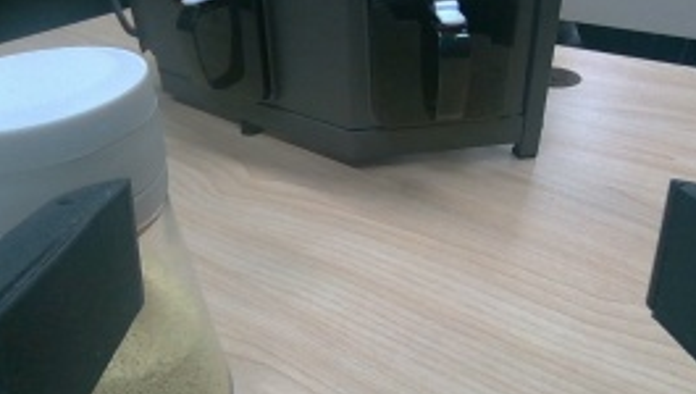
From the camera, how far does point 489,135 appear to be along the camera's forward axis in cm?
37.9

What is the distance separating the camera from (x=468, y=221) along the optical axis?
33.4 centimetres

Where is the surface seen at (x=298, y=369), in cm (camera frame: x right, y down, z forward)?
(-2.1, 7.2, 24.6)

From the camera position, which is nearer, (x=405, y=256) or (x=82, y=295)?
(x=82, y=295)

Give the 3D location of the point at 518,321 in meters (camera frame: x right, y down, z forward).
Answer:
(0.078, 0.057, 0.265)

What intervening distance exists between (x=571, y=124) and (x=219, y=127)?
0.907ft

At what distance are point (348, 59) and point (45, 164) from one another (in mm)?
235

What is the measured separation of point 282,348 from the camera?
0.842ft

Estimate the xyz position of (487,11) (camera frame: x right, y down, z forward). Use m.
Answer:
(0.080, -0.106, 0.321)

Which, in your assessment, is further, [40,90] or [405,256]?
[405,256]

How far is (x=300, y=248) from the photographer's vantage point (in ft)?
1.047

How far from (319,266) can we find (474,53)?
15.5cm

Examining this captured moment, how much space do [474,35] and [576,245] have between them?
0.131 metres

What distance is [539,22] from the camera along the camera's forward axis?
332mm

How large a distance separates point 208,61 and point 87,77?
0.867 ft

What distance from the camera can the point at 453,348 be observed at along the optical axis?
253mm

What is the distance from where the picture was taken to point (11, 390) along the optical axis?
0.061 meters

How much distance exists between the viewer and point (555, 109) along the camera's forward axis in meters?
0.457

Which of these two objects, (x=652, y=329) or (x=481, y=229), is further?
(x=481, y=229)

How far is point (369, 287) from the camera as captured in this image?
0.289 m

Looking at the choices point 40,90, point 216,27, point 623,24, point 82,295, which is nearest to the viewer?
point 82,295

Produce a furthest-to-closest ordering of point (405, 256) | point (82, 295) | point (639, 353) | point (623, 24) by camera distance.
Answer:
point (623, 24), point (405, 256), point (639, 353), point (82, 295)

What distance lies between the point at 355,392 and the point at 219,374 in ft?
0.194
